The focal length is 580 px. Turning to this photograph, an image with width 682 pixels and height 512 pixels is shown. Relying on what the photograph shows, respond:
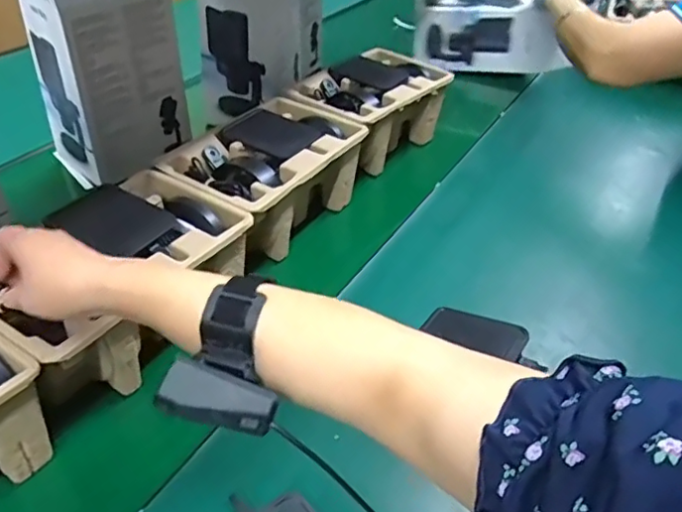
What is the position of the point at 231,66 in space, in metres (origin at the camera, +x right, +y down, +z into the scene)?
(-0.162, -0.279, 0.864)

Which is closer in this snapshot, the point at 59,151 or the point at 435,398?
the point at 435,398

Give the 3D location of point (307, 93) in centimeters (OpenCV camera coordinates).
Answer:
(-4.6, -22.2, 80.1)

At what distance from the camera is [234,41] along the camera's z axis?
2.753 ft

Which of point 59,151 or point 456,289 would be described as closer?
point 456,289

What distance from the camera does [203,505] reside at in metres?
0.441

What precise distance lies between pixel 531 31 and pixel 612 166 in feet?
1.203

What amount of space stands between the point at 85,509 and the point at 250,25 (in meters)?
0.635

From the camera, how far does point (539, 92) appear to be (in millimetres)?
1073

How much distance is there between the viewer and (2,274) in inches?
17.82

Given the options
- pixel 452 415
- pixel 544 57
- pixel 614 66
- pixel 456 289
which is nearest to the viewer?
pixel 452 415

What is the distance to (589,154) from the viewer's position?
35.61 inches

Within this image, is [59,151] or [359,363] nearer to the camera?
[359,363]

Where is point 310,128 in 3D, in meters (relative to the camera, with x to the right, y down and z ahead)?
(-0.037, -0.157, 0.720)

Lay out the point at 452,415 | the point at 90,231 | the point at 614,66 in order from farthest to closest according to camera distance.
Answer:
1. the point at 614,66
2. the point at 90,231
3. the point at 452,415

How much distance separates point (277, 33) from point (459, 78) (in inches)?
19.10

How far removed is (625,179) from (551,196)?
0.491 ft

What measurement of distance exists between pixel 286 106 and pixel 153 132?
7.31 inches

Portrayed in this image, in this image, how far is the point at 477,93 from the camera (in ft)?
3.886

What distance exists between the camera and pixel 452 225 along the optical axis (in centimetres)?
73.8

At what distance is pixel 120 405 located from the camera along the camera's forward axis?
20.65 inches

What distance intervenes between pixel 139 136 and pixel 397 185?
0.375 m

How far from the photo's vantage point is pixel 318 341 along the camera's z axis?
358 millimetres
